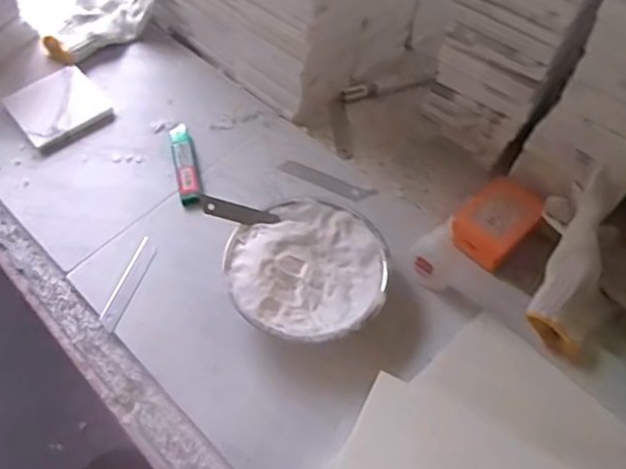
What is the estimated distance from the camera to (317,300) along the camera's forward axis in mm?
520

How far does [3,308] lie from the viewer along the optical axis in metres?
1.400

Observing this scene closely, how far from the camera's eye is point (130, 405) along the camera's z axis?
50.5 cm

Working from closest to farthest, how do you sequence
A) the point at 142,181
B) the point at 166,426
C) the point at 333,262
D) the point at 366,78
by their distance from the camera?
1. the point at 166,426
2. the point at 333,262
3. the point at 142,181
4. the point at 366,78

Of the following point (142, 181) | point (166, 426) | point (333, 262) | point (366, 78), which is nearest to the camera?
point (166, 426)

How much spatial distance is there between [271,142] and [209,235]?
144 mm

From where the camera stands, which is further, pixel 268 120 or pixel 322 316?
pixel 268 120

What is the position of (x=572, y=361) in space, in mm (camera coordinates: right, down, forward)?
(228, 112, 528)

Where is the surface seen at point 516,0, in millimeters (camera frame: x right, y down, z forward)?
(174, -202, 502)

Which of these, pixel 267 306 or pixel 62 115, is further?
pixel 62 115

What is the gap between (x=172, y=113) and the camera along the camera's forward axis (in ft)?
2.228

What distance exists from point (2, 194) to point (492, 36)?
539 millimetres

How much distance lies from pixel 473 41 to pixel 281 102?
0.750 ft

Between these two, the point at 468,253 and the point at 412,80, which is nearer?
the point at 468,253

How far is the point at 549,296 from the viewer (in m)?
0.527

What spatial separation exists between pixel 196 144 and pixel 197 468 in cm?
35.5

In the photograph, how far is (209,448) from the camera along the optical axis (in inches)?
19.05

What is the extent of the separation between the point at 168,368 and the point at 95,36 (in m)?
0.472

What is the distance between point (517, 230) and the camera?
1.877 ft

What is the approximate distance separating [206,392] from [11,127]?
1.333 feet

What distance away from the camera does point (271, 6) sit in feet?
1.951

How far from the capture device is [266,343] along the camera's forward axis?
1.758 feet

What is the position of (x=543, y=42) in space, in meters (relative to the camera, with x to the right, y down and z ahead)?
(0.198, -0.167, 0.509)
